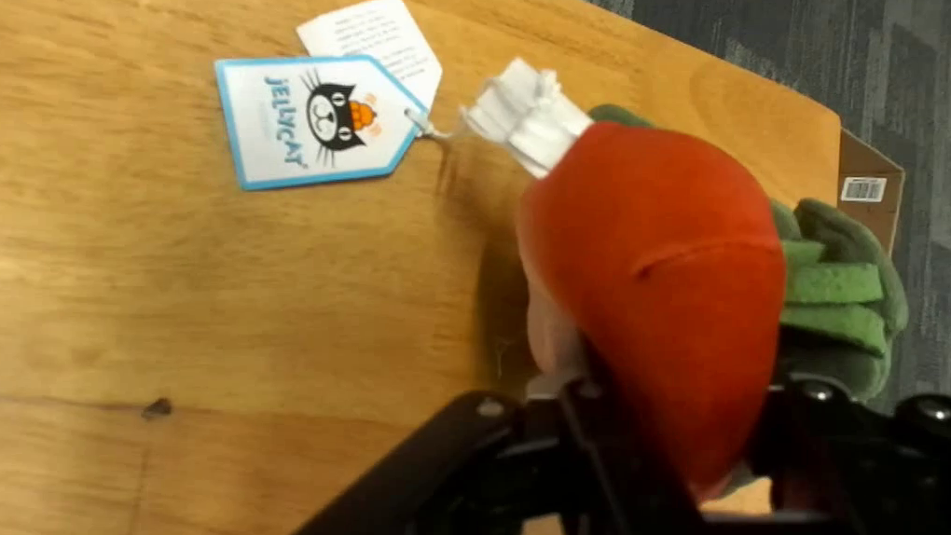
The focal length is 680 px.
Q: If you cropped inward from the right edge of this photo, which would be cut off first, the white tag at (320, 130) or the round red-orange plush toy at (652, 251)?
A: the round red-orange plush toy
Q: Would sliding the white tag at (320, 130) a little rightward in the image bring it nearer to the round red-orange plush toy at (652, 251)?
A: yes
